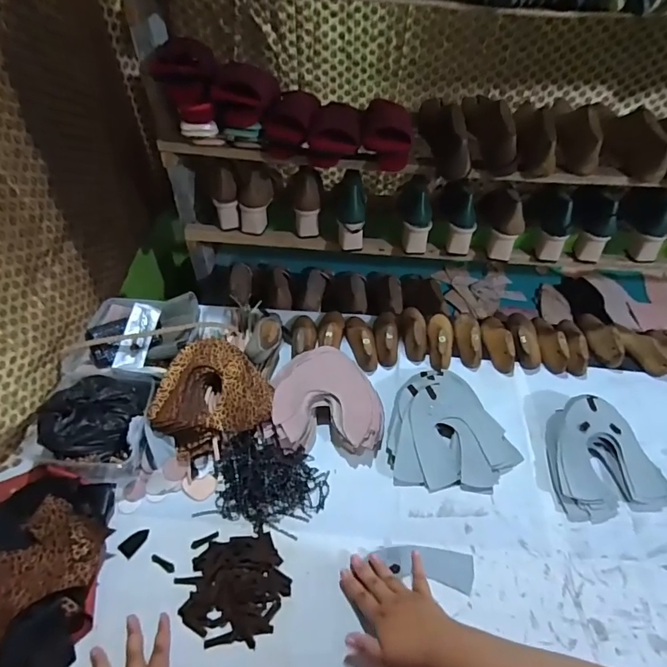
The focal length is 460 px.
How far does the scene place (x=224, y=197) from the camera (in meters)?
0.983

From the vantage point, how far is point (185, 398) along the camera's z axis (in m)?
0.751

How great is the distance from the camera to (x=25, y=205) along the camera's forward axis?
75.5cm

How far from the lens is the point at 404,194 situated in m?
1.018

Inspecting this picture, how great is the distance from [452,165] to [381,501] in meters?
0.576

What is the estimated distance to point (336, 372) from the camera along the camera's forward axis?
0.820m

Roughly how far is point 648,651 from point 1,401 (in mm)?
984

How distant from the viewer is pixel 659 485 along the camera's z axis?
744 mm

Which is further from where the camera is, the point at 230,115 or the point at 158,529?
the point at 230,115

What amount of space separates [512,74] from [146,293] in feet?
3.518

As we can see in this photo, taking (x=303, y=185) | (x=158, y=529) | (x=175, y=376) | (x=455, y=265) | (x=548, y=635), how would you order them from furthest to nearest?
(x=455, y=265) > (x=303, y=185) > (x=175, y=376) > (x=158, y=529) > (x=548, y=635)

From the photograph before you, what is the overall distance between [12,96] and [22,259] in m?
0.249

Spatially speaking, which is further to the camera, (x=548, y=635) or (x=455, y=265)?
(x=455, y=265)

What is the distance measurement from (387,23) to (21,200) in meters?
0.803

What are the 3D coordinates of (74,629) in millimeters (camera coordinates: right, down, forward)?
(-323, 369, 575)

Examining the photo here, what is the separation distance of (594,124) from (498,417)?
540mm

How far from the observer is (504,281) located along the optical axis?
4.293 ft

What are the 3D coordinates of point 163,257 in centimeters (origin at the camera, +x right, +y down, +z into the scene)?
(-51.4, -23.0, 139.6)

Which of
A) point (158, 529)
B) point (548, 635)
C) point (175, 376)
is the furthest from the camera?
point (175, 376)

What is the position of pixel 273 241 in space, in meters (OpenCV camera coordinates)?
(-0.132, -0.205, 1.019)

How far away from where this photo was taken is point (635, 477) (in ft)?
2.432

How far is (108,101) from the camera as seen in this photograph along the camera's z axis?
0.998m
